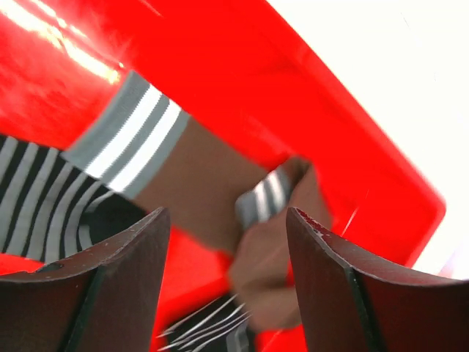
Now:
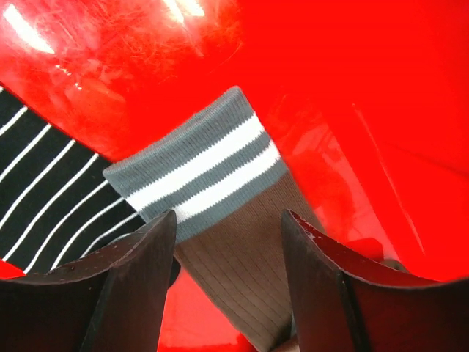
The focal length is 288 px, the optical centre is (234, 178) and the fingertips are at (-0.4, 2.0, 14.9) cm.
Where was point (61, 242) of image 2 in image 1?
[45, 226]
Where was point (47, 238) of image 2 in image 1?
[34, 226]
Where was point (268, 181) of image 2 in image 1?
[181, 128]
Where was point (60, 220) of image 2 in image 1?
[40, 207]
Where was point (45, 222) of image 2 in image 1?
[29, 212]
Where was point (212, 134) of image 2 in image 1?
[128, 106]
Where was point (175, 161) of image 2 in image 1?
[111, 132]
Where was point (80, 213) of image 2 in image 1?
[53, 195]
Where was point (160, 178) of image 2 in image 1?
[105, 146]
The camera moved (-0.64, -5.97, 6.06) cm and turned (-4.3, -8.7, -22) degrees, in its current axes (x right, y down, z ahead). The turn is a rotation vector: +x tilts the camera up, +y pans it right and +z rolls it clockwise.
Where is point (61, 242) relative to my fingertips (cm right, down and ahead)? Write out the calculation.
Same point in image 1: (45, 226)
Lens distortion: small
Corrected for the turn = (45, 226) rotated by (4.3, 8.7, 22) degrees = (102, 141)
Parallax in y = 141 − 242 = -101 px
Pixels from centre = 141 − 178 = -37 px
Depth = (focal length × move down − pixels from centre × move ahead) ÷ parallax = (288 × (-5.97) − (-37) × 6.06) ÷ (-101) = (-1719.36 − (-224.22)) ÷ (-101) = -1495.14 ÷ (-101) = 14.8 cm
Right of the camera = (x − centre x) × depth ÷ focal length = (61 − 234) × 14.8 ÷ 288 = -8.9 cm
Down from the camera = (y − centre y) × depth ÷ focal length = (242 − 178) × 14.8 ÷ 288 = 3.3 cm
From the fingertips = (right, down, depth) − fingertips = (-8.9, 3.3, 14.8) − (-0.4, 2.0, 14.9) = (-8.5, 1.3, -0.1) cm
Between the fingers? no
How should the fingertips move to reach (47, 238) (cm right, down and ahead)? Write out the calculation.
Same point in image 1: (34, 226)
Lens distortion: small
Corrected for the turn = (34, 226) rotated by (4.3, 8.7, 22) degrees = (93, 138)
Parallax in y = 138 − 238 = -100 px
Pixels from centre = 138 − 178 = -40 px
Depth = (focal length × move down − pixels from centre × move ahead) ÷ parallax = (288 × (-5.97) − (-40) × 6.06) ÷ (-100) = (-1719.36 − (-242.4)) ÷ (-100) = -1476.96 ÷ (-100) = 14.8 cm
Right of the camera ≈ -9.8 cm
Down from the camera ≈ 3.1 cm
From the fingertips = (right, down, depth) − fingertips = (-9.8, 3.1, 14.8) − (-0.4, 2.0, 14.9) = (-9.4, 1.1, -0.1) cm
Between the fingers? no
